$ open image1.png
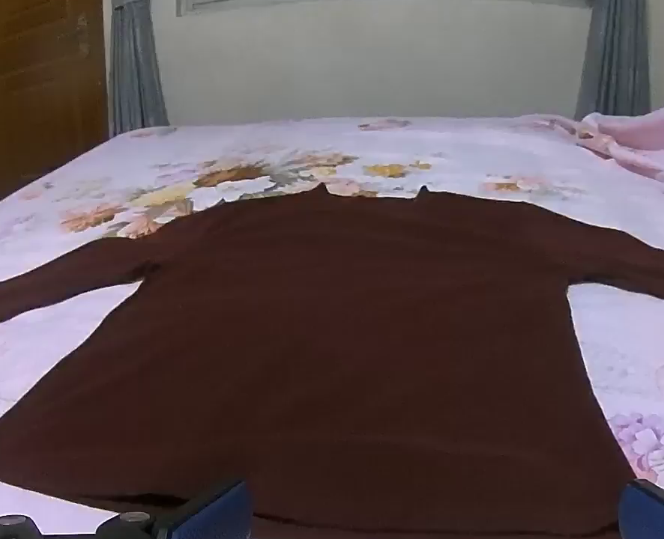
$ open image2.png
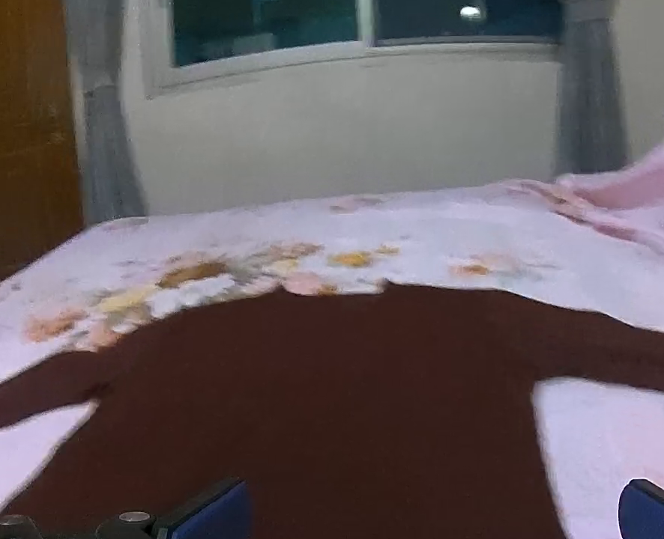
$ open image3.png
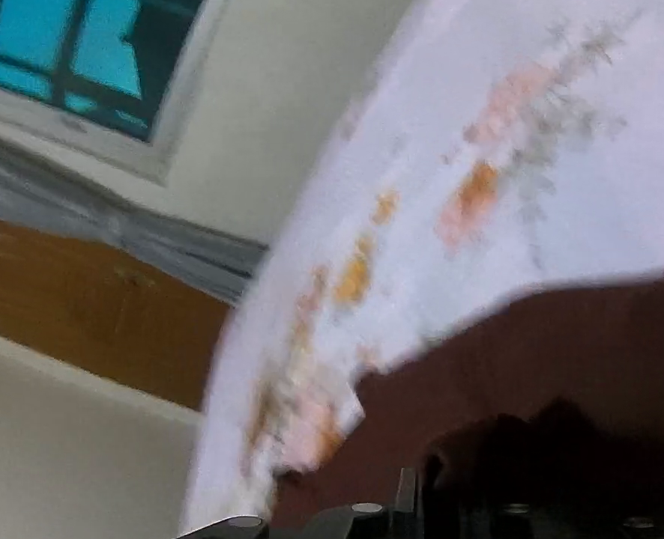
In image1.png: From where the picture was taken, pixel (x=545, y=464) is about 0.270 m away.
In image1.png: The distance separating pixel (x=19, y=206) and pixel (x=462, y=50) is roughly 1.621 m.
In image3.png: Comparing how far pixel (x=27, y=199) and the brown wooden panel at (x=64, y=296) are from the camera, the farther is the brown wooden panel at (x=64, y=296).
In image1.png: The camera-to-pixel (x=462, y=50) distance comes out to 1.954 m.
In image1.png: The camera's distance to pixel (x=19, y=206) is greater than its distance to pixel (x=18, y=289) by 0.349 m.
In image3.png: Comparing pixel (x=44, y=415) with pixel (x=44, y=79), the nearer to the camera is pixel (x=44, y=79).
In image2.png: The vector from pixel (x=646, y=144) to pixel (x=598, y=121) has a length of 0.271 m.
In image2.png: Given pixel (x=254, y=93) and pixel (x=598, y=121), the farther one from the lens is pixel (x=254, y=93).
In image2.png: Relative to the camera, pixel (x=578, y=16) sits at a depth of 1.755 m.
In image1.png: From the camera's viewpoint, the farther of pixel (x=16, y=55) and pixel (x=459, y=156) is pixel (x=16, y=55).
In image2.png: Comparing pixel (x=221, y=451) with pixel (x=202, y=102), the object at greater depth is pixel (x=202, y=102).
